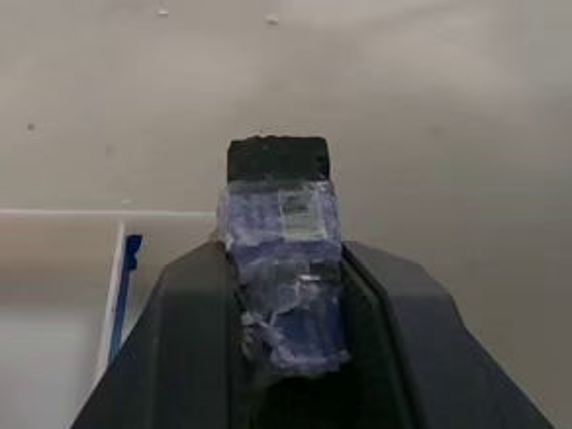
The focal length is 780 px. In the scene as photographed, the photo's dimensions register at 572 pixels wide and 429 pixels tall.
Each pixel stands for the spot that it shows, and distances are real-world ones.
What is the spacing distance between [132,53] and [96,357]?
0.107 m

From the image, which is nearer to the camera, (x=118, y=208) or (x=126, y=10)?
(x=118, y=208)

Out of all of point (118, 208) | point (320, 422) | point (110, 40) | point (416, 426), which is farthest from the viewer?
point (110, 40)

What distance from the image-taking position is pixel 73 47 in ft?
0.712

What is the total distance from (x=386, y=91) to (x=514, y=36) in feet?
0.175

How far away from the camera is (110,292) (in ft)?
0.477

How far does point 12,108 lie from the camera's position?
19.5 cm

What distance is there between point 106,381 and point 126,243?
8.9 cm

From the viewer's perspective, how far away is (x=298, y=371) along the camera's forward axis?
0.081m

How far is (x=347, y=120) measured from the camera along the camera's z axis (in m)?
0.200

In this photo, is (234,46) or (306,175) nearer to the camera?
(306,175)

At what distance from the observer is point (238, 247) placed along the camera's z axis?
9.3cm

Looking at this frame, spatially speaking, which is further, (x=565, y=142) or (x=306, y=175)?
(x=565, y=142)

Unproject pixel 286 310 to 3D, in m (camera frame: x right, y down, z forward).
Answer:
(0.000, 0.011, 0.086)

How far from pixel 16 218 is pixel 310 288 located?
3.42 inches

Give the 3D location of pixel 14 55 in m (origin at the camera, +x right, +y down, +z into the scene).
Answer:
(-0.076, -0.045, 0.211)

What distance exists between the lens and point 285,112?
20.1cm

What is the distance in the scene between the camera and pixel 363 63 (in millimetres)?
220

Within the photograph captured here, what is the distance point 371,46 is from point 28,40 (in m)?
0.099

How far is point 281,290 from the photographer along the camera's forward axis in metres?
0.088

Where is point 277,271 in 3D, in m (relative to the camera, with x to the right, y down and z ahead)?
(-0.001, 0.007, 0.090)

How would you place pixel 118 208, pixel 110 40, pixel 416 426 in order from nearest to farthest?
pixel 416 426 < pixel 118 208 < pixel 110 40

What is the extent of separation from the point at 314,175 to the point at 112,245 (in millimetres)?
65
